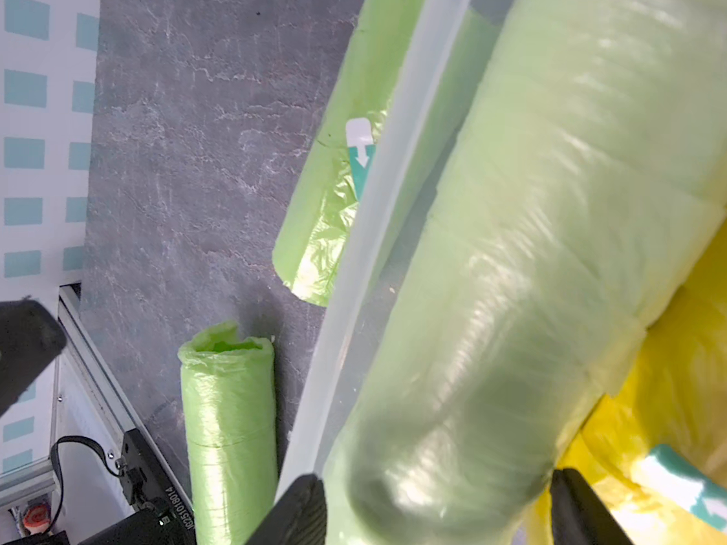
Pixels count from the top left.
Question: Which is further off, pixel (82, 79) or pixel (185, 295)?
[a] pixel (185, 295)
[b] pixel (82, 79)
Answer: [b]

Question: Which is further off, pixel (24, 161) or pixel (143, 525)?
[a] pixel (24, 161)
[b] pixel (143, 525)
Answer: [a]

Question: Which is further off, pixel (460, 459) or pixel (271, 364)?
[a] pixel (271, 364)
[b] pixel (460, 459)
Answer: [a]

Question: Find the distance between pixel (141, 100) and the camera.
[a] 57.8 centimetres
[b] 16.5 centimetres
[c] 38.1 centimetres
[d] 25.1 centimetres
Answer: [c]

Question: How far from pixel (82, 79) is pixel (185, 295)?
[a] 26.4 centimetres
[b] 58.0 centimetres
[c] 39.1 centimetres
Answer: [a]

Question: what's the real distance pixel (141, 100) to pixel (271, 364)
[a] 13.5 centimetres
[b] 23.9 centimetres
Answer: [b]

